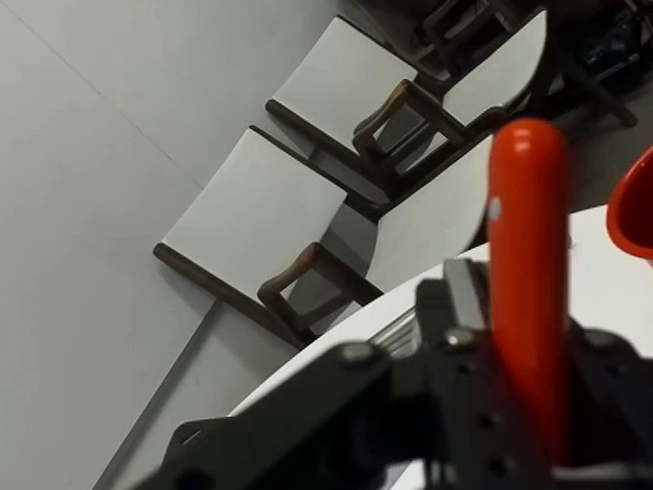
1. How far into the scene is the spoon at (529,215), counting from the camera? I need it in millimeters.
116
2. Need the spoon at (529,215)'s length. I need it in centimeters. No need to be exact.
5
